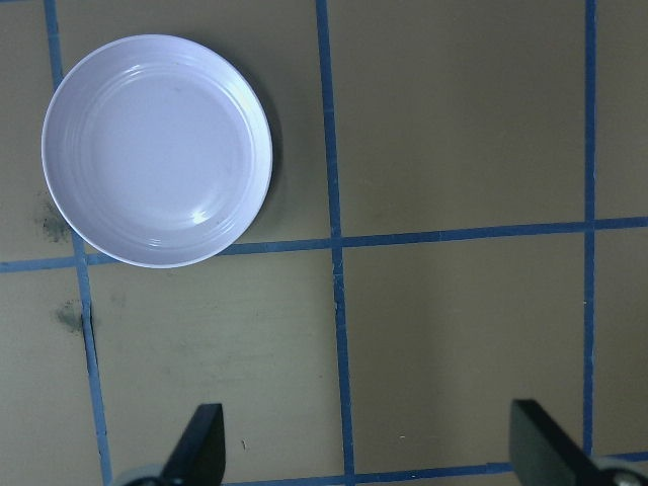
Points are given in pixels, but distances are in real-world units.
- What is the distance between the point at (89, 104) and the point at (366, 151), measured point to point? Roughly is fine.
- The estimated distance from the point at (366, 151) to the point at (89, 104) is 25 centimetres.
- how far away is the point at (372, 118) from the camera in this shot
Roughly is fine.
- In this image, the depth of the point at (372, 118) is roughly 43 centimetres.
- What is the distance between the camera and the point at (172, 266)? Roughly is fine.
- Along the camera's viewing axis, the point at (172, 266) is 41 centimetres out.
- Depth estimate for the point at (89, 104), please. Roughly is fine.
- In camera coordinates, the point at (89, 104) has a depth of 41 centimetres.
